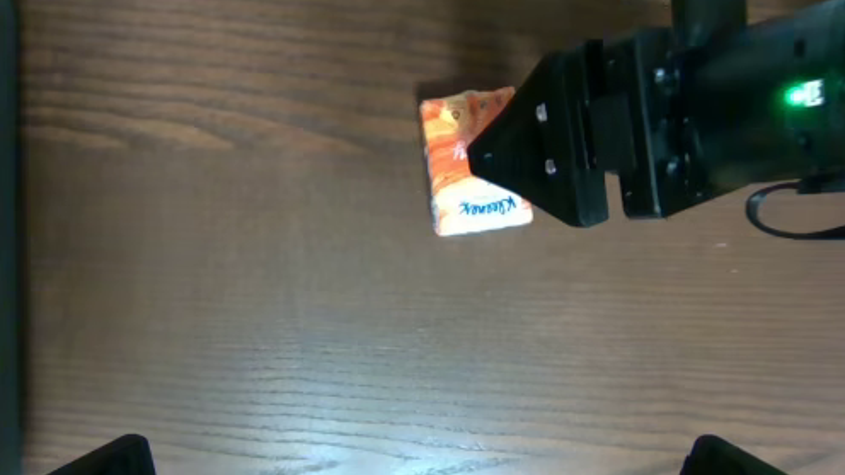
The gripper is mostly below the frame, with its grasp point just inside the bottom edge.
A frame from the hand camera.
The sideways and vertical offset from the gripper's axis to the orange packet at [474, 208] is 3 centimetres right and 3 centimetres down.
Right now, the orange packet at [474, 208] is 21 centimetres from the gripper tips.
